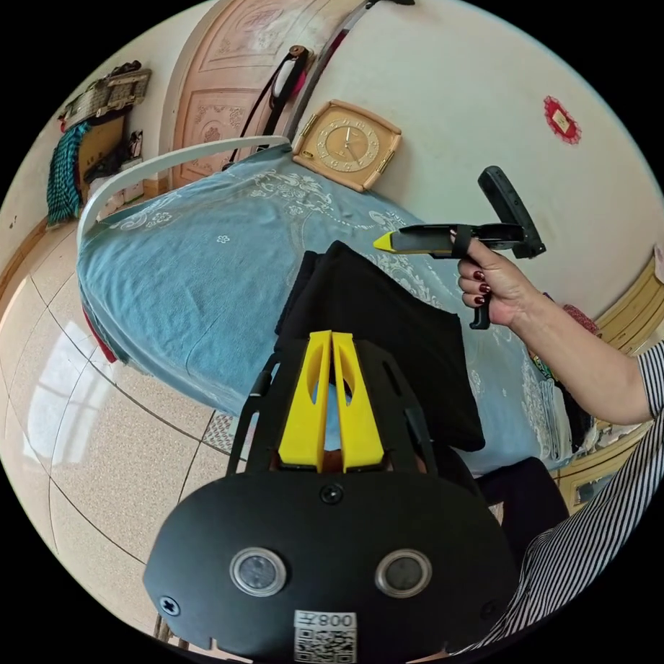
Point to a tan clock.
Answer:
(347,144)

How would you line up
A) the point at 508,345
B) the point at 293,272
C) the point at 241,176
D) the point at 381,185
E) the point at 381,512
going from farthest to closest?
the point at 381,185, the point at 508,345, the point at 241,176, the point at 293,272, the point at 381,512

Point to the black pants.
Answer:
(386, 328)

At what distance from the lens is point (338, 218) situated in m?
0.674

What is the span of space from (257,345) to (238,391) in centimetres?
8.1

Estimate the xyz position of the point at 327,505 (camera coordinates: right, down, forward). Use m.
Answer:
(-0.001, 0.046, 0.042)

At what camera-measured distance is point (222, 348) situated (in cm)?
29.5

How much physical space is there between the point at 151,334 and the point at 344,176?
44.93 inches

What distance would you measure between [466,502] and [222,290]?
409 millimetres

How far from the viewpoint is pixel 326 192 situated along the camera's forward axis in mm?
784

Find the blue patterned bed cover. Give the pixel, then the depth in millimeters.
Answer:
(199, 277), 332 millimeters

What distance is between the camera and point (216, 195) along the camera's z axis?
1.602 ft

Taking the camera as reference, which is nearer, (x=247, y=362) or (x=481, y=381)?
(x=247, y=362)

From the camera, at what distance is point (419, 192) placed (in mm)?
1018

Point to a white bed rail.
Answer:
(170, 155)

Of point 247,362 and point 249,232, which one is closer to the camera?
point 247,362

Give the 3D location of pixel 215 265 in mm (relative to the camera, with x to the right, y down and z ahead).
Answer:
(-236, -137, 360)

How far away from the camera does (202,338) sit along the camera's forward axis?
0.290 meters

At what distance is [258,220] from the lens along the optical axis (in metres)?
0.495

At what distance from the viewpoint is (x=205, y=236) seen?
0.389m

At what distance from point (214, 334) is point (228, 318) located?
0.120ft
